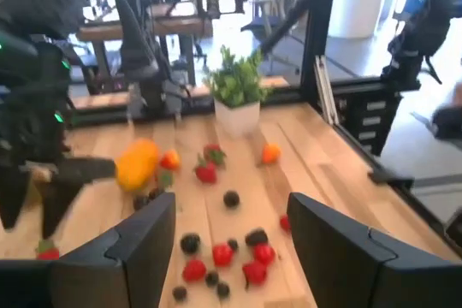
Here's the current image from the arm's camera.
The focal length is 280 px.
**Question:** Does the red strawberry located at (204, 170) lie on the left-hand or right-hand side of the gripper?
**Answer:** I'm going with left.

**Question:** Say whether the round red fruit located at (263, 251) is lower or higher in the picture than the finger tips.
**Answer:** The round red fruit located at (263, 251) is lower in the picture.

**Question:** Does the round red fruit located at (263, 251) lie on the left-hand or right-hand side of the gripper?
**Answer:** I'm going with right.

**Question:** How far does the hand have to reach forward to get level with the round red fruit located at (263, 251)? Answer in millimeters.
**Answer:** Around 157mm forward.

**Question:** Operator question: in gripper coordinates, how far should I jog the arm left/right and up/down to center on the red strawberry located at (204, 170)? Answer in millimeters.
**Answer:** Move 21mm left and 112mm down.

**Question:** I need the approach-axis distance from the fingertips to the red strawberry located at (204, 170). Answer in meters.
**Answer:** Still 0.302m.

